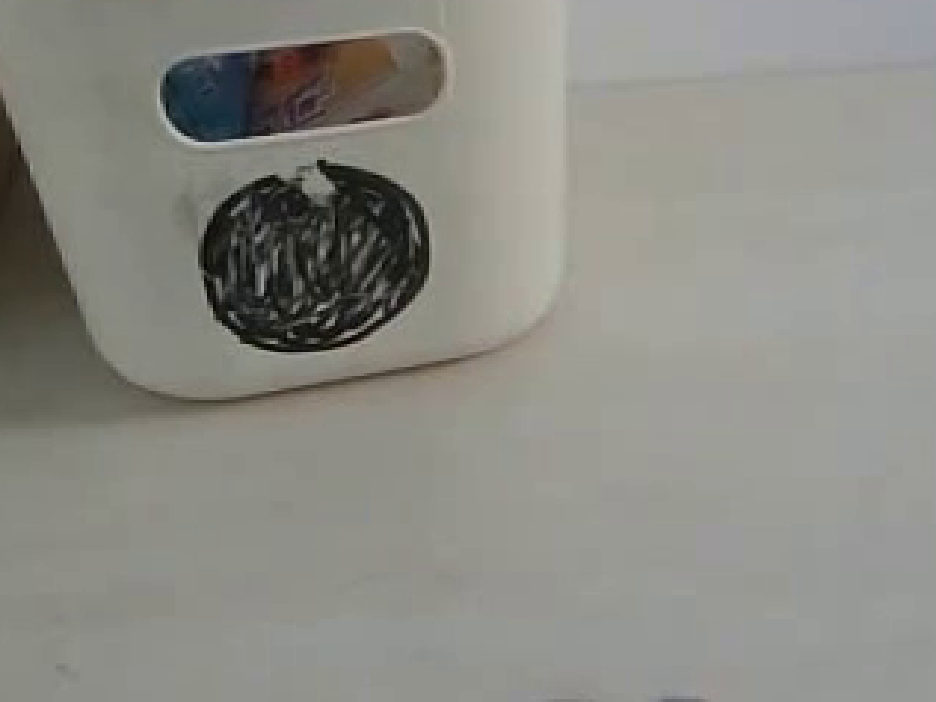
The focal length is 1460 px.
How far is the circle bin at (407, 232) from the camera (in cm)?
40.9
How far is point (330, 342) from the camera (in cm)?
45.8
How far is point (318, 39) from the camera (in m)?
0.40
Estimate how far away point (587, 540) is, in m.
0.41
